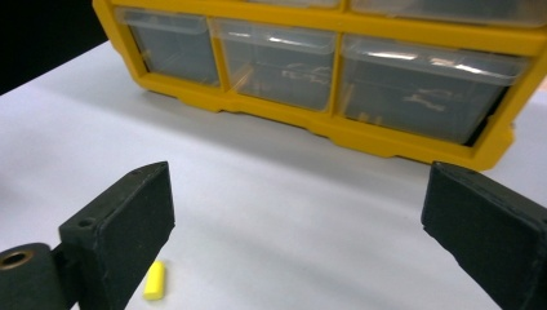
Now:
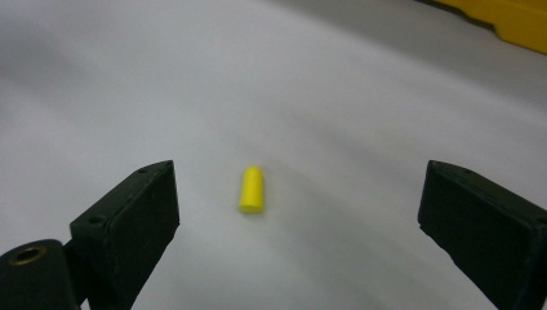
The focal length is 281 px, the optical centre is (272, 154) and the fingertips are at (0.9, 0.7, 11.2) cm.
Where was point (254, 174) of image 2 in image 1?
[158, 268]
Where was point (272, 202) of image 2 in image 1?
[173, 287]
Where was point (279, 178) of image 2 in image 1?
[180, 267]
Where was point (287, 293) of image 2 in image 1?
out of view
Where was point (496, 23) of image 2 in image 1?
[329, 136]
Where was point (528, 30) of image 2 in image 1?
[346, 139]
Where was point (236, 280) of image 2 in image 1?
out of view
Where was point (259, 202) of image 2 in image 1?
[161, 289]
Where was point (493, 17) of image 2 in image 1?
[326, 132]
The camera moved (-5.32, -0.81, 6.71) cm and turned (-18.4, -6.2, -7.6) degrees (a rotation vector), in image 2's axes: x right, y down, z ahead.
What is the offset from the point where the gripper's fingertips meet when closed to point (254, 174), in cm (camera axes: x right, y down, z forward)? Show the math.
Match in image 1: (158, 268)
Lens distortion: small
With the camera's turn undone = (158, 268) rotated by (18.4, 6.2, 7.6) degrees = (191, 158)
Parallax in x = 191 - 254 = -63 px
Pixels from centre = 191 - 272 = -81 px
Depth = (focal length × move right - pixels from centre × move ahead) / parallax = (281 × (-5.32) - (-81) × 6.71) / (-63) = (-1494.92 - (-543.51)) / (-63) = -951.41 / (-63) = 15.1 cm
Right of the camera = (x - centre x) × depth / focal length = (254 - 272) × 15.1 / 281 = -1.0 cm
Down from the camera = (y - centre y) × depth / focal length = (174 - 154) × 15.1 / 281 = 1.1 cm
From the fingertips = (right, down, depth) - fingertips = (-1.0, 1.1, 15.1) - (0.9, 0.7, 11.2) = (-1.9, 0.4, 3.9) cm
Would the fingertips close on that exact spot? no
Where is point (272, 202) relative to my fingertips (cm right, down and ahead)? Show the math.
Match in image 1: (173, 287)
Lens distortion: small
With the camera's turn undone = (173, 287) rotated by (18.4, 6.2, 7.6) degrees = (204, 176)
Parallax in x = 204 - 272 = -68 px
Pixels from centre = 204 - 272 = -68 px
Depth = (focal length × move right - pixels from centre × move ahead) / parallax = (281 × (-5.32) - (-68) × 6.71) / (-68) = (-1494.92 - (-456.28)) / (-68) = -1038.64 / (-68) = 15.3 cm
Right of the camera = (x - centre x) × depth / focal length = (272 - 272) × 15.3 / 281 = 0.0 cm
Down from the camera = (y - centre y) × depth / focal length = (202 - 154) × 15.3 / 281 = 2.6 cm
From the fingertips = (right, down, depth) - fingertips = (0.0, 2.6, 15.3) - (0.9, 0.7, 11.2) = (-0.9, 1.9, 4.1) cm
Would the fingertips close on that exact spot? no
